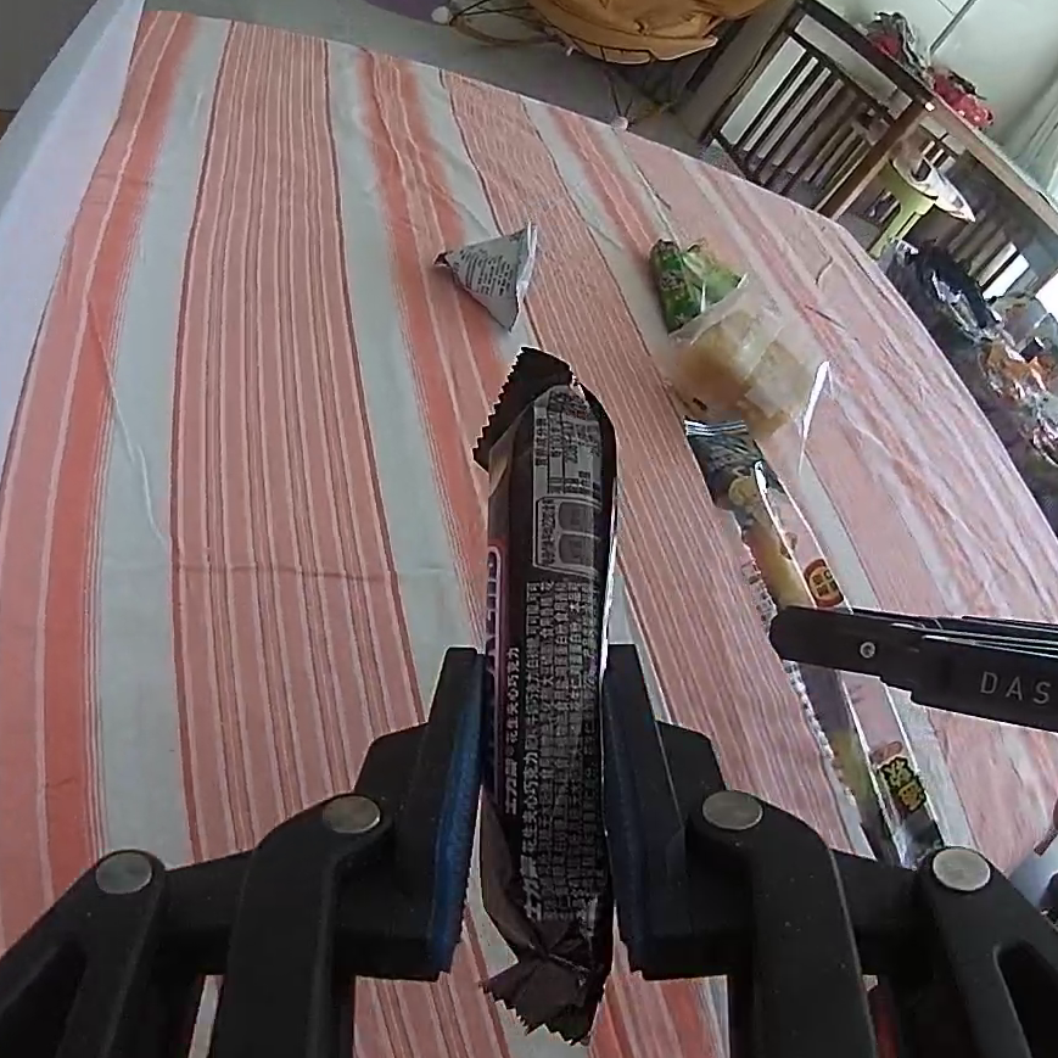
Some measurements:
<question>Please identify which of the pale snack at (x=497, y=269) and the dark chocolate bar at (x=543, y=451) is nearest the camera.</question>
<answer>Going with the dark chocolate bar.</answer>
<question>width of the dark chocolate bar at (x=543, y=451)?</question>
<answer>1.7 centimeters or so.</answer>
